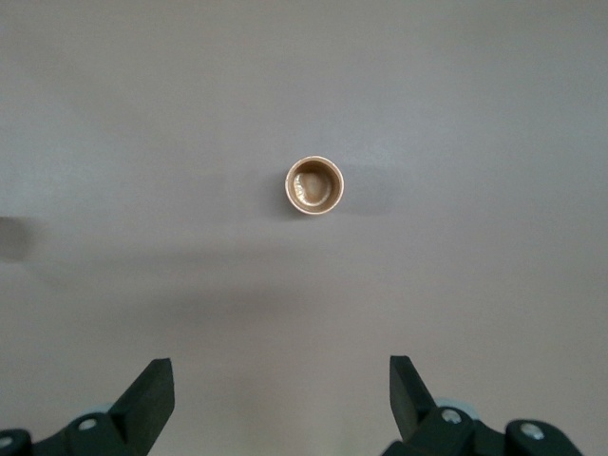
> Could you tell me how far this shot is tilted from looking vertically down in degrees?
6 degrees
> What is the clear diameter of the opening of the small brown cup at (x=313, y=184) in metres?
0.072 m
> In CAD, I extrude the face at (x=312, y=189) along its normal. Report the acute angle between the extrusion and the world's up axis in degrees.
12 degrees
